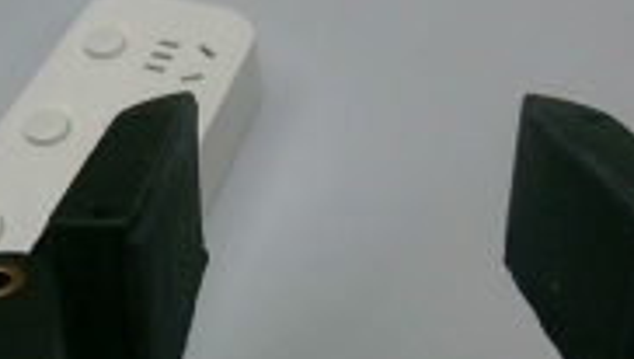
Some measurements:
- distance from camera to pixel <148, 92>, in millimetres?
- Its depth is about 255 millimetres.
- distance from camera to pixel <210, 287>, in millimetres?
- Its depth is about 247 millimetres.
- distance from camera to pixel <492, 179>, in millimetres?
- Its depth is about 274 millimetres.
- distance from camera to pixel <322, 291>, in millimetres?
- Its depth is about 246 millimetres.
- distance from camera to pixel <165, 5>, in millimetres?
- Its depth is about 283 millimetres.
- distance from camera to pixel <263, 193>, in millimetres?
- Its depth is about 271 millimetres.
